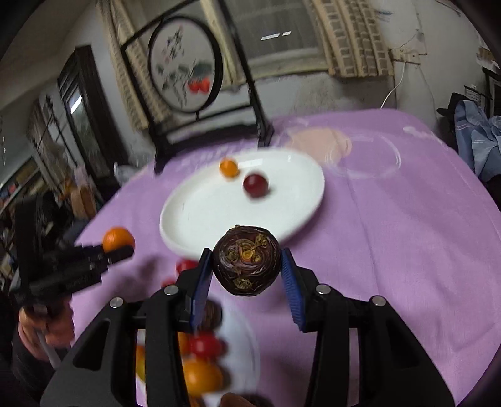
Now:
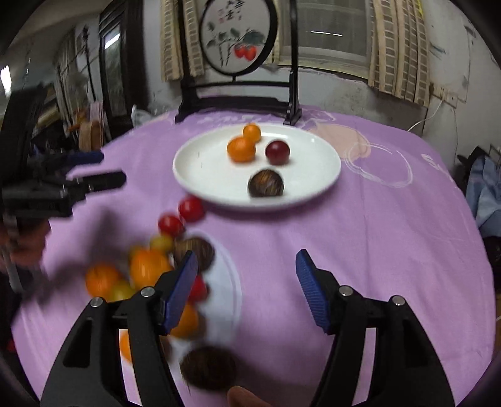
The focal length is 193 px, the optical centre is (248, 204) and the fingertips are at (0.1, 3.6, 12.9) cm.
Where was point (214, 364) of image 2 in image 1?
out of view
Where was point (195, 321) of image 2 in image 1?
[219, 375]
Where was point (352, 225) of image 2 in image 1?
[351, 236]
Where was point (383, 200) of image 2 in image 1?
[377, 197]
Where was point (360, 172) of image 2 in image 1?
[347, 173]
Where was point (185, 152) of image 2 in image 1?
[169, 209]
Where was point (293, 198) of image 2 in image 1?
[285, 232]
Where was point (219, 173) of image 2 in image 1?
[206, 222]
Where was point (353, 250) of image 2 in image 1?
[359, 263]
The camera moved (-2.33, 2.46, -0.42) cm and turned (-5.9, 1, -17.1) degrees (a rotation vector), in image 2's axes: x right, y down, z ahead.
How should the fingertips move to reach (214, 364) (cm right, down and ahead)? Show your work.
Same point in image 1: out of view, so can't triangulate
Estimated depth: about 9.6 cm
Right of the camera: about -2.3 cm
Down from the camera: about 10.9 cm
Offset = (right, down, depth) - fingertips = (-2.3, 10.9, 9.6) - (0.1, 3.6, 12.9) = (-2.4, 7.3, -3.3) cm
Between the fingers? no
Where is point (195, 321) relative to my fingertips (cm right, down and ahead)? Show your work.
Same point in image 1: (219, 375)
Lens distortion: too large to triangulate
Estimated depth: about 12.2 cm
Right of the camera: about -4.0 cm
Down from the camera: about 8.8 cm
Offset = (right, down, depth) - fingertips = (-4.0, 8.8, 12.2) - (0.1, 3.6, 12.9) = (-4.1, 5.2, -0.7) cm
Between the fingers? no
